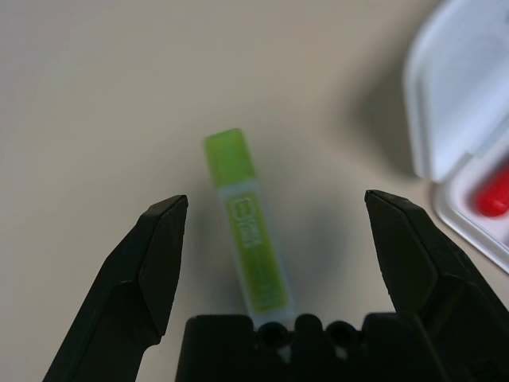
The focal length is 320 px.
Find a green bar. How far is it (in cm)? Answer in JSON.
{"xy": [245, 225], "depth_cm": 17.8}
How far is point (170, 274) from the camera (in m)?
0.101
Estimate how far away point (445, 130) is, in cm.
15.8
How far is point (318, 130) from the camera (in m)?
0.191
